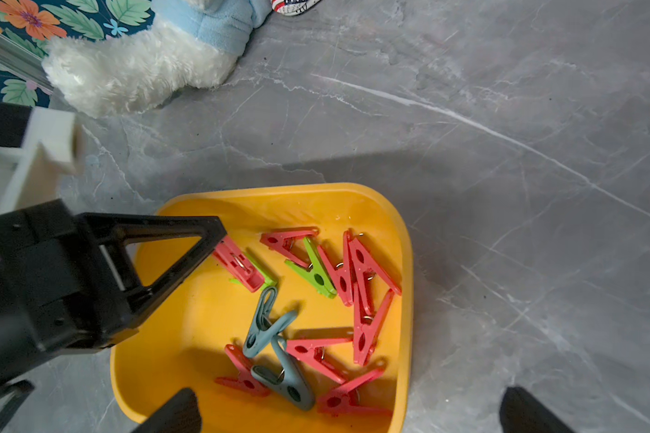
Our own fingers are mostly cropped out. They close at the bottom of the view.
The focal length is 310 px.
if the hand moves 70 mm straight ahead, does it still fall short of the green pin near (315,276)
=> yes
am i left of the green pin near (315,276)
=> no
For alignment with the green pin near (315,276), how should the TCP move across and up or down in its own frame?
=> left 24 mm, then down 61 mm
